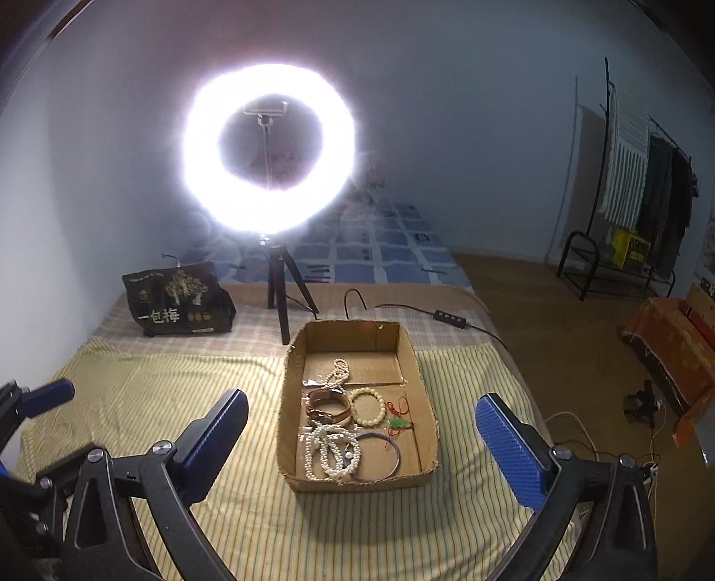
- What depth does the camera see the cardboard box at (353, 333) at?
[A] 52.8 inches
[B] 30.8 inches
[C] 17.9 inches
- [C] 17.9 inches
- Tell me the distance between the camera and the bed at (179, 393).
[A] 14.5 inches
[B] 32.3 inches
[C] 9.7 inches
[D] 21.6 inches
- [A] 14.5 inches
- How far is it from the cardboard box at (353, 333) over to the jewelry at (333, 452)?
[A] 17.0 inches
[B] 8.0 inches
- [B] 8.0 inches
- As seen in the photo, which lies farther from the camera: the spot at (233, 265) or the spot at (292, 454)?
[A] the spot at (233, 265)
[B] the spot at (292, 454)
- [A] the spot at (233, 265)
